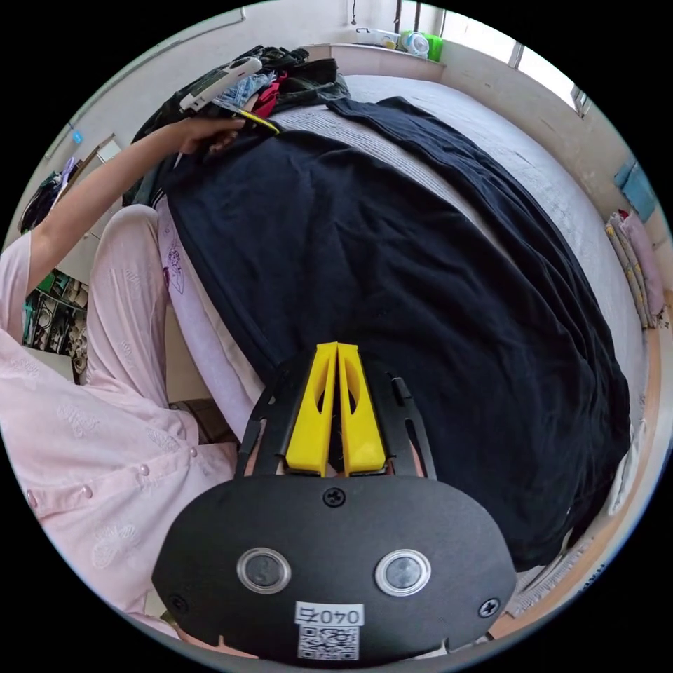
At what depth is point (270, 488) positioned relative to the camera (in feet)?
0.15

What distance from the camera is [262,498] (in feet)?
0.14

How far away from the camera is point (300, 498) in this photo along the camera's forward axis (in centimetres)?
4.4
